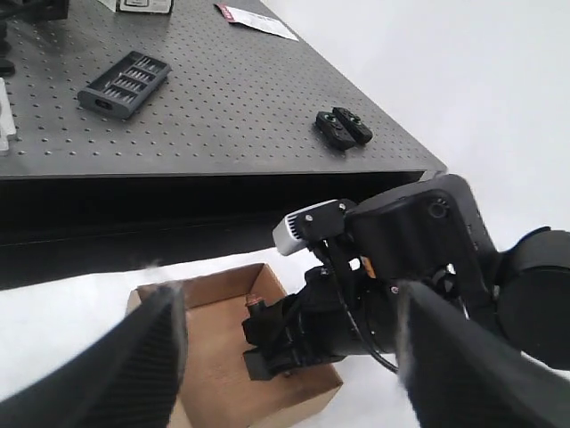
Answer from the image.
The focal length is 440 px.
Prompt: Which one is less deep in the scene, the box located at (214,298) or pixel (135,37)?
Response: the box located at (214,298)

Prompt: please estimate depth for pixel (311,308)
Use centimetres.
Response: ~35.1 centimetres

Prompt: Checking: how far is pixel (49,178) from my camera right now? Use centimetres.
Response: ~45.6 centimetres

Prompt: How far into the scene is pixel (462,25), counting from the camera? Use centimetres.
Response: ~82.3 centimetres

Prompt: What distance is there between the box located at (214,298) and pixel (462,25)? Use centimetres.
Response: ~68.2 centimetres

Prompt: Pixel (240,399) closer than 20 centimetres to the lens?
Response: no

